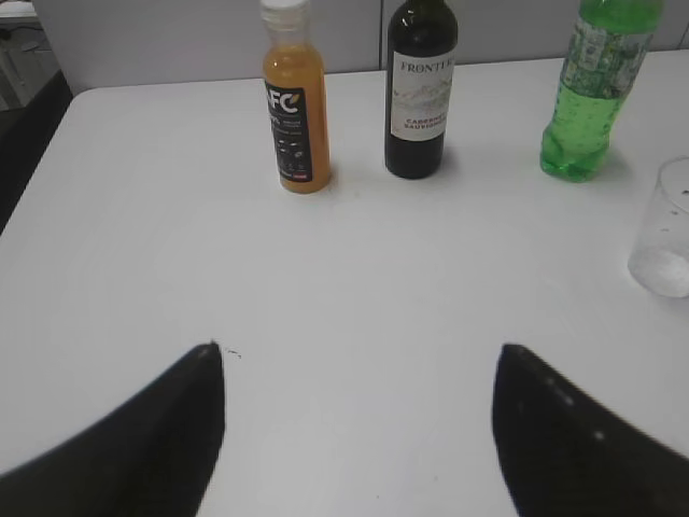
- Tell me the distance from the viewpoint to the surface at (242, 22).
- It's roughly 25.2 in from the lens.
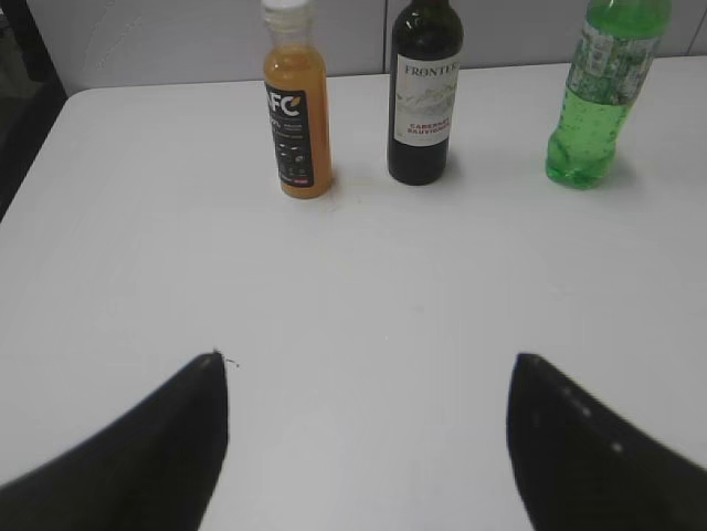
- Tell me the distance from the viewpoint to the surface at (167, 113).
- It's roughly 25.2 in from the lens.
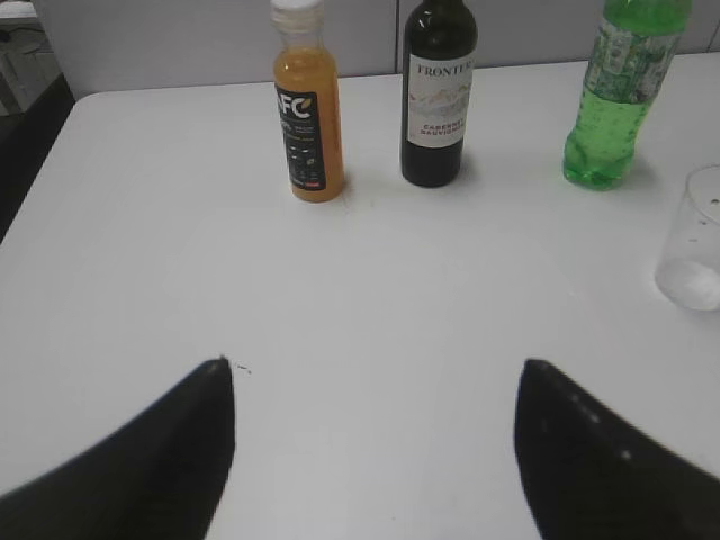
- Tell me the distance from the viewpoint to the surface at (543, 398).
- It's roughly 4.0 in from the lens.
